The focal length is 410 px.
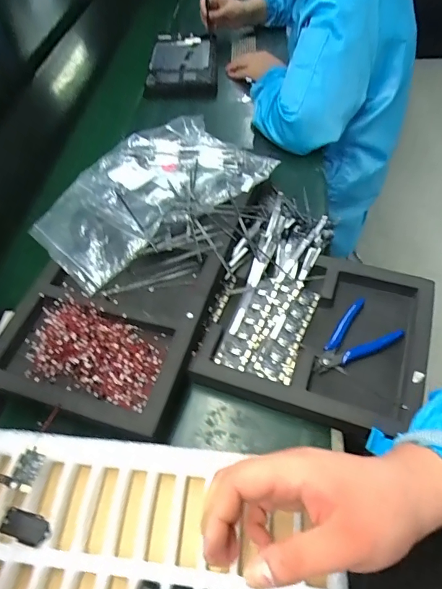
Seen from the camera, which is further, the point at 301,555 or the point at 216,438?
the point at 216,438

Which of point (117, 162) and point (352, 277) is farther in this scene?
point (117, 162)

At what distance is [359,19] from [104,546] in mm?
797

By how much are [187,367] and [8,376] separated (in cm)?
19.4

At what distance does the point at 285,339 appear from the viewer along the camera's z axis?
0.50 m

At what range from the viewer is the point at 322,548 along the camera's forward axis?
23.1cm

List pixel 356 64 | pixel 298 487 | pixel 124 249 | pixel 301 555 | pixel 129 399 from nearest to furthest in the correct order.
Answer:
pixel 301 555, pixel 298 487, pixel 129 399, pixel 124 249, pixel 356 64

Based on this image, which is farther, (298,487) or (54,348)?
(54,348)

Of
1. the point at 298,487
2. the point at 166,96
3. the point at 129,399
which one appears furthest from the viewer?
the point at 166,96

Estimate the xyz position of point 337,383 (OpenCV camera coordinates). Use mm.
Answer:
(132, 102, 467)

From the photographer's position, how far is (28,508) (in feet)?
1.12

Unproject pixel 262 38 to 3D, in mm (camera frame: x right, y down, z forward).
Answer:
(102, -635, 1015)

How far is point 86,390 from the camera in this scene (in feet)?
1.48

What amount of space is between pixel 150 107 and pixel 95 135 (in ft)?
0.54

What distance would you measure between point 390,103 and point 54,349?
780 millimetres

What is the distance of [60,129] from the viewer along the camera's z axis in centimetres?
100.1

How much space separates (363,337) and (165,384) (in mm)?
249

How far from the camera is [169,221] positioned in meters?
0.56

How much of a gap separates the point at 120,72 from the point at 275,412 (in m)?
0.80

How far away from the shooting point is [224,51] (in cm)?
100.8

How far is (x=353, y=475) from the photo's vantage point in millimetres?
260

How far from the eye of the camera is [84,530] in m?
0.34

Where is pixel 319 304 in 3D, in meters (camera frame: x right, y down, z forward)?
(0.127, 0.013, 0.529)
